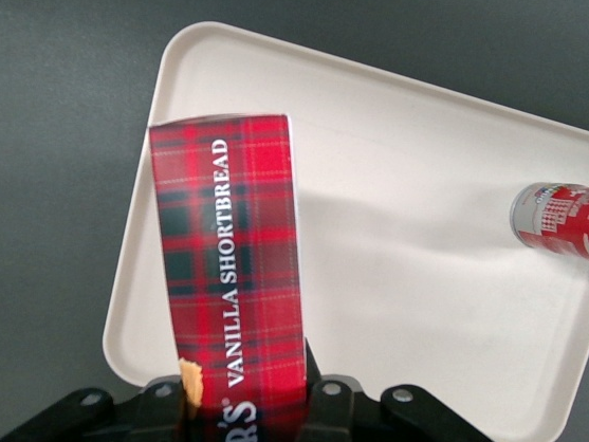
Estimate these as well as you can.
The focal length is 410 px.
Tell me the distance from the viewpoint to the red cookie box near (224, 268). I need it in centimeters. 11.1 cm
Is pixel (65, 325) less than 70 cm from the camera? Yep
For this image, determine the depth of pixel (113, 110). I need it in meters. 0.286 m
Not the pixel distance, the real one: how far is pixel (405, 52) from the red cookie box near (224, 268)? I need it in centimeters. 25.6 cm
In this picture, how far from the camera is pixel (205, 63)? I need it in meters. 0.287 m
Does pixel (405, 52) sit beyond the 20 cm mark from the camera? Yep
